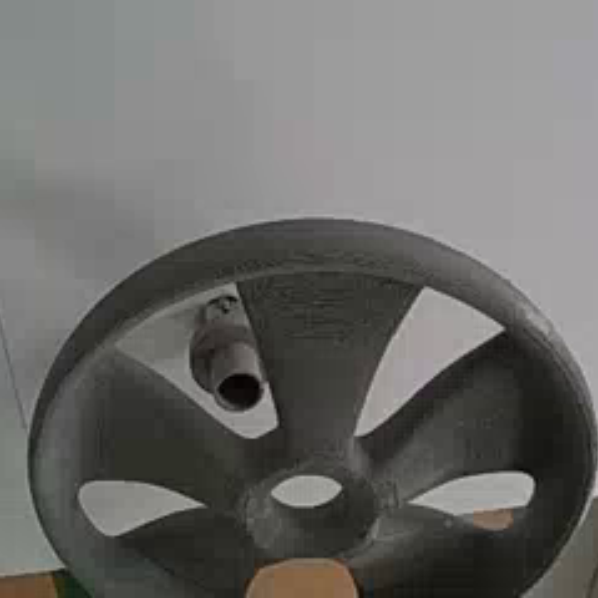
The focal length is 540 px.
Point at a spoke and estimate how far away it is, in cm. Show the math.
Position in the image: (195, 541)
Edges: (148, 523), (255, 571)
Span in the image = √((255 − 148)² + (571 − 523)²) = 117 px
Physical span ≈ 7.1 cm
Distance = focal length × physical span ÷ span in the image = 540 × 7.1 ÷ 117 = 32.8 cm
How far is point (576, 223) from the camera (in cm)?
49.5
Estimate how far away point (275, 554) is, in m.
0.293
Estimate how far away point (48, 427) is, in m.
0.251
